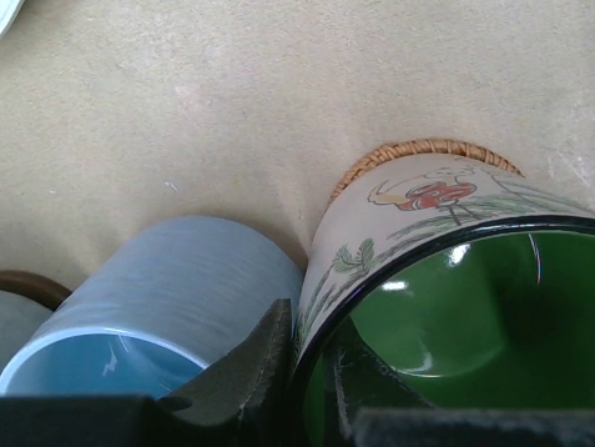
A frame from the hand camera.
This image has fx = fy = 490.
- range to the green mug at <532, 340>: 0.181 m.
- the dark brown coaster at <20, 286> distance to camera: 0.247 m.
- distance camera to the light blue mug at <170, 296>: 0.157 m.
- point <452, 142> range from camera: 0.199 m.
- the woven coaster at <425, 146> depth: 0.201 m.
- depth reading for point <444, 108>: 0.197 m.
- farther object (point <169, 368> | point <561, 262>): Point <169, 368>.
